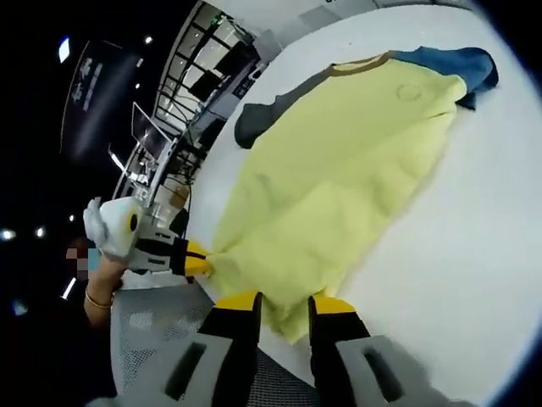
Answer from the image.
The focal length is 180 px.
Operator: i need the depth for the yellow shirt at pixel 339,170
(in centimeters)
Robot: I'd estimate 15.8 centimeters.
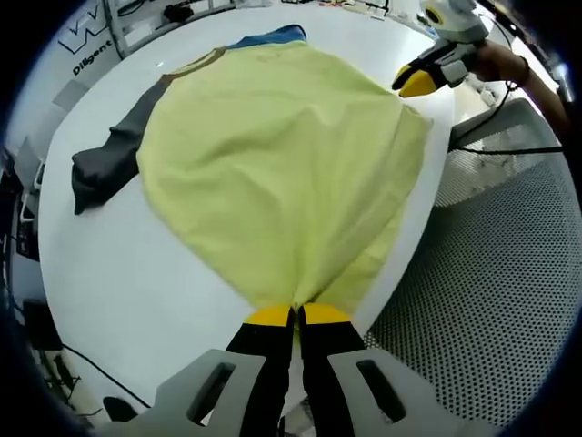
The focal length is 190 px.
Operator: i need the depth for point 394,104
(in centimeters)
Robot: I'd estimate 19.4 centimeters.
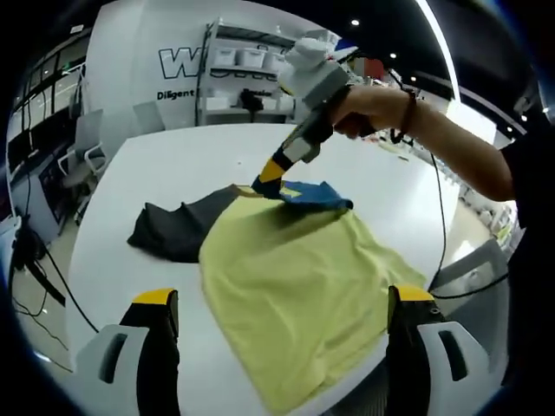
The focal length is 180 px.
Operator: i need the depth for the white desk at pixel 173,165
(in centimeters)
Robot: I'd estimate 49.2 centimeters.
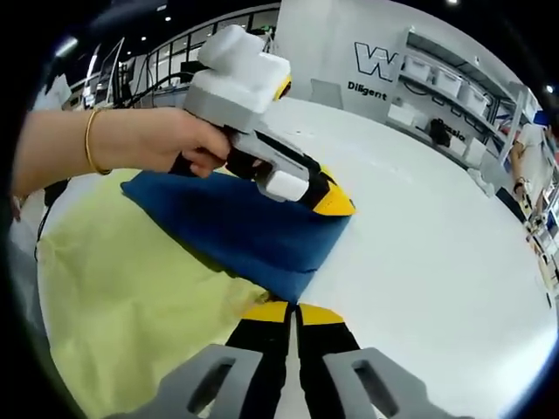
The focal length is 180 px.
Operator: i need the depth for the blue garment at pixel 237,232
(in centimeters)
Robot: I'd estimate 15.3 centimeters.
